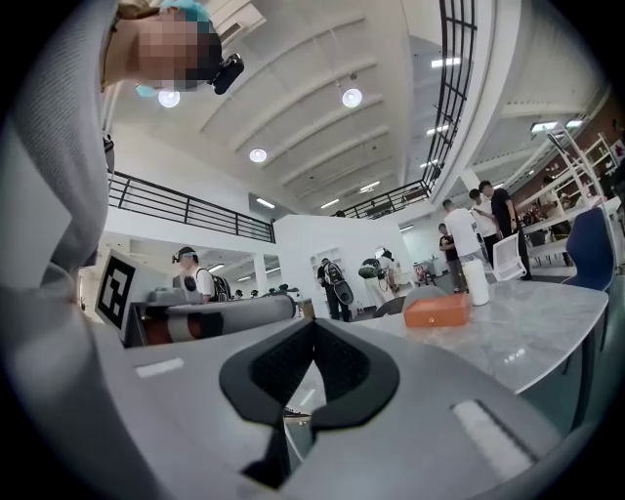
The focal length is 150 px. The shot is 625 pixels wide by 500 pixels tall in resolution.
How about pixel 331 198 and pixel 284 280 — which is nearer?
pixel 284 280

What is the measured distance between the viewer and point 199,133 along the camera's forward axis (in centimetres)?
331.4

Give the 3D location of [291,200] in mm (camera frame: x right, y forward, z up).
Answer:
(-1336, 7476, 2303)

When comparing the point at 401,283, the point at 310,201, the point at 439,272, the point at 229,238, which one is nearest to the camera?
the point at 401,283

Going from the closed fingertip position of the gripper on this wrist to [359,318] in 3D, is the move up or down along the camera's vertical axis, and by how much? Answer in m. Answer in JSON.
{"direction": "down", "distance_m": 1.671}

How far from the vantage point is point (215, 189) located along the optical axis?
3755 millimetres

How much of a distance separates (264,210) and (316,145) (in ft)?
12.24

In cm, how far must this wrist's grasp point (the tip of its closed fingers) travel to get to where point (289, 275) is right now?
470.8

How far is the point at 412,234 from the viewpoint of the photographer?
5312 millimetres

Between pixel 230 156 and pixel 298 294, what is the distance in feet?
17.51

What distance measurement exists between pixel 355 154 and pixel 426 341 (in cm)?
715.8

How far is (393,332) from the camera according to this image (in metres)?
0.53

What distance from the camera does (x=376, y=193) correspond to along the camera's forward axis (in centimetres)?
840.2

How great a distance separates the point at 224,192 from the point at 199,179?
85.4 centimetres

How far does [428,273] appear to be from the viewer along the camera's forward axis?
2.81 metres

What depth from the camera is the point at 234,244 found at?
3.63 metres

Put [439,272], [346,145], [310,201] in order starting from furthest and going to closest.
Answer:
[310,201] > [346,145] > [439,272]

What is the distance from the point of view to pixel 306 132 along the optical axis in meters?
4.59

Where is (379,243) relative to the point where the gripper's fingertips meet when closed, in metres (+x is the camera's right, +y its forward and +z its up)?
(1.625, 3.537, 0.075)

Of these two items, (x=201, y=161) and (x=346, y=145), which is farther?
(x=346, y=145)

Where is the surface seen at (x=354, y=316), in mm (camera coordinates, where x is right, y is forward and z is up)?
(919, 3378, -1800)

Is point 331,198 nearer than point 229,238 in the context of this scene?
No

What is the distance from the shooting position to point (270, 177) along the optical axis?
6.30 meters

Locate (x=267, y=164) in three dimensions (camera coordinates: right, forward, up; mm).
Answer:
(-2118, 5623, 3398)

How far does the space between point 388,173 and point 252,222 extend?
7.24m

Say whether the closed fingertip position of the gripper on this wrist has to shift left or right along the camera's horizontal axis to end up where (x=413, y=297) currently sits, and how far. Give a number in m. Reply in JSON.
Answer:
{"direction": "right", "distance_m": 0.697}

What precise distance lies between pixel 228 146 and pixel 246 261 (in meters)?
4.23
